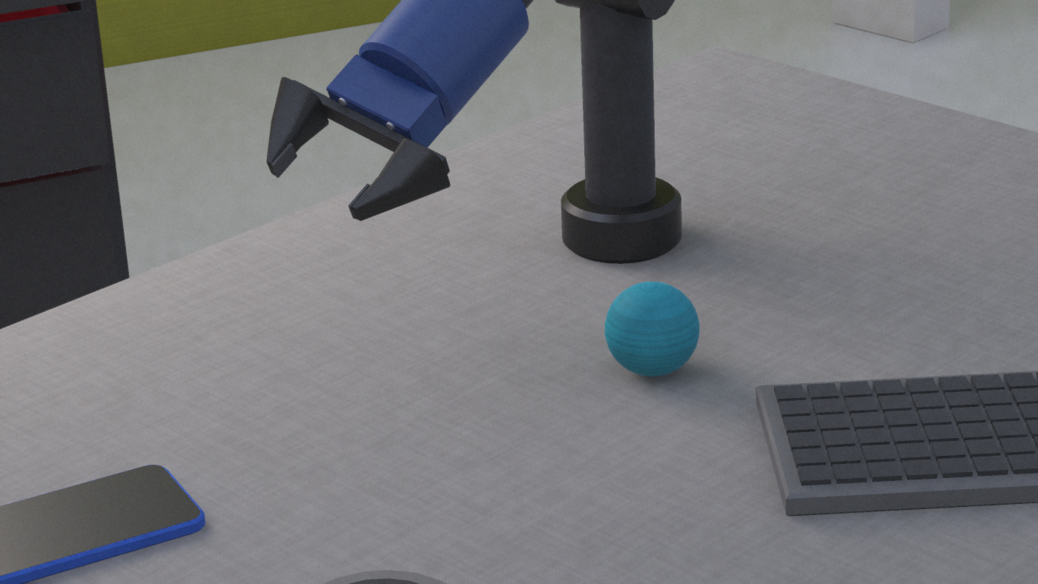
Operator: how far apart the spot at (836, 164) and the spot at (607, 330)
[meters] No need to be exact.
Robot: About 0.4 meters
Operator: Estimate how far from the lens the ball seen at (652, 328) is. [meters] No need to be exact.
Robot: About 1.4 meters
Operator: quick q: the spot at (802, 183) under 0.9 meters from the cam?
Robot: No
